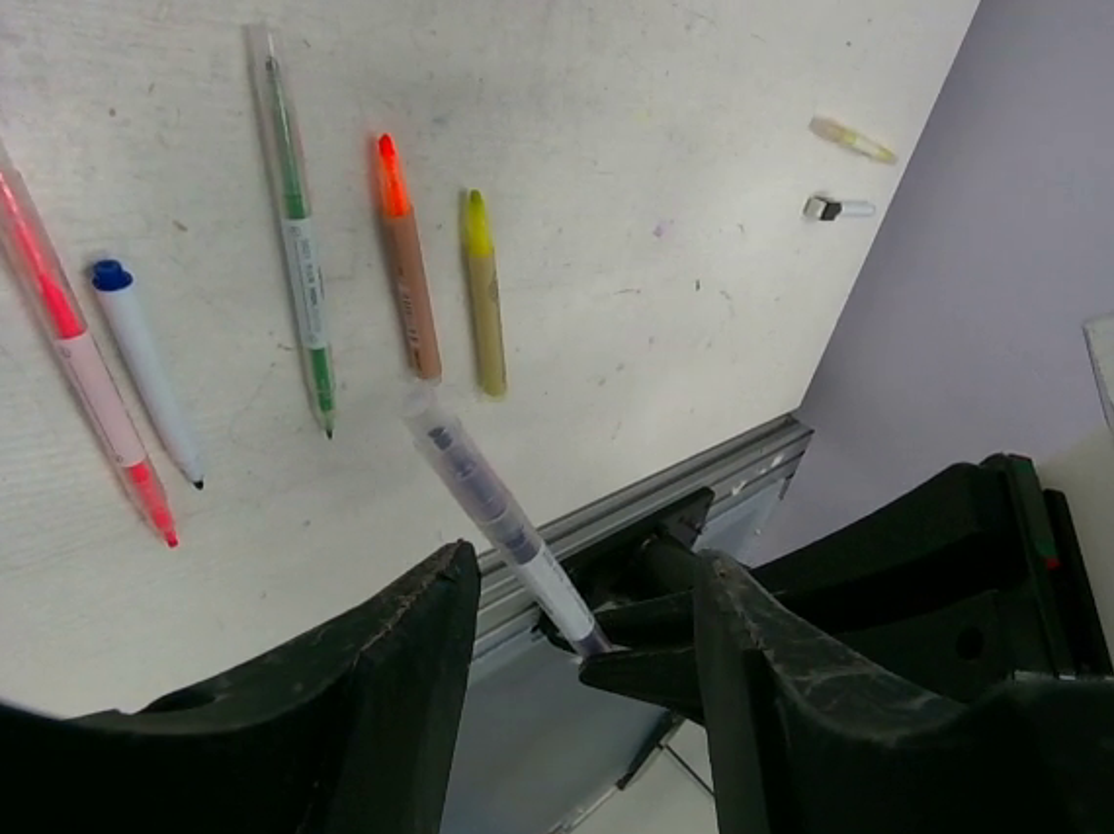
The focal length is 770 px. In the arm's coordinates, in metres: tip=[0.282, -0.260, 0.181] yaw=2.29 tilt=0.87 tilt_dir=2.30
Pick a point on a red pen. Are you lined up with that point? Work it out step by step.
Red pen: at (32, 258)
Going straight down, the gripper lands at: (480, 488)
Gap right in the picture ≈ -0.029 m
Gap up in the picture ≈ 0.014 m
Picture right, in the arm's axes = (cos(yaw), sin(yaw)) = (cos(2.29), sin(2.29)) = (-0.659, 0.752)
Picture up, in the arm's axes = (-sin(yaw), cos(yaw)) = (-0.752, -0.659)
Move = gap right * picture right + gap up * picture up = -0.029 * (-0.659, 0.752) + 0.014 * (-0.752, -0.659) = (0.009, -0.031) m
New position = tip + move = (0.282, -0.260) + (0.009, -0.031) = (0.291, -0.291) m
Distance to move = sqrt(0.009^2 + (-0.031)^2) = 0.032 m
Lined up (within 0.02 m)? 0.032 >= 0.02, so no
